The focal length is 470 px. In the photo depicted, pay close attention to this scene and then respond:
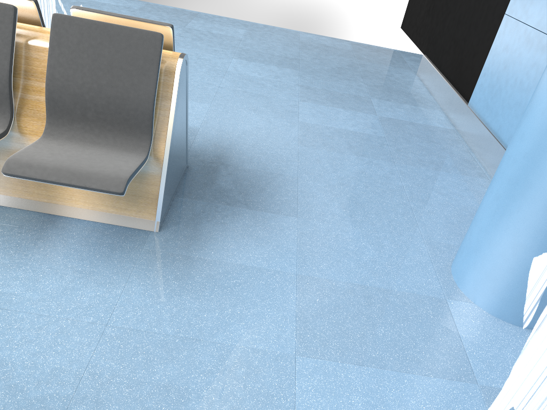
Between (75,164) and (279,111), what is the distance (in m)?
2.34

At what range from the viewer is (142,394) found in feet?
5.24

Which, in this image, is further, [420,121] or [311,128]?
[420,121]

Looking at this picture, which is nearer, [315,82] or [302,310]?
[302,310]

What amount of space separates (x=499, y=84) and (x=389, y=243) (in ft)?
6.75

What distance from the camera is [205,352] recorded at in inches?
70.4

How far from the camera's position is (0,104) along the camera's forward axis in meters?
2.18

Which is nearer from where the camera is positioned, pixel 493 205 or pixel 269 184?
pixel 493 205

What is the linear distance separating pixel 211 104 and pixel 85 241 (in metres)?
2.02

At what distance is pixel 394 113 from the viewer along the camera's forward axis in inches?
178

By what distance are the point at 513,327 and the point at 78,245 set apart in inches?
80.6

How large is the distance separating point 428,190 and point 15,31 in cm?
258

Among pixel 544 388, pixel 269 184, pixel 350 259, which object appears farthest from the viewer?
pixel 269 184

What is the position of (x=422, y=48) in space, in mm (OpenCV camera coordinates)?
(2255, -2360, 7154)

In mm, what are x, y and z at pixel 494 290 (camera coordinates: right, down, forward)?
(1032, 401, 2214)

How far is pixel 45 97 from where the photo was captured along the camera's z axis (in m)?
2.16

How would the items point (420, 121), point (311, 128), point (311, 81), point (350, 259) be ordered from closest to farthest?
point (350, 259) → point (311, 128) → point (420, 121) → point (311, 81)

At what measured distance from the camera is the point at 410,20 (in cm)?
812

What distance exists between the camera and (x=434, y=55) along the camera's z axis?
6.57 meters

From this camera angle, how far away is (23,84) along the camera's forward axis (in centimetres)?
220

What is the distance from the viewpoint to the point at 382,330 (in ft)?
6.71

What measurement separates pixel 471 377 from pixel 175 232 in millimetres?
1483

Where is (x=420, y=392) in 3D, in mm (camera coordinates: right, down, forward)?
(558, 713, 1803)
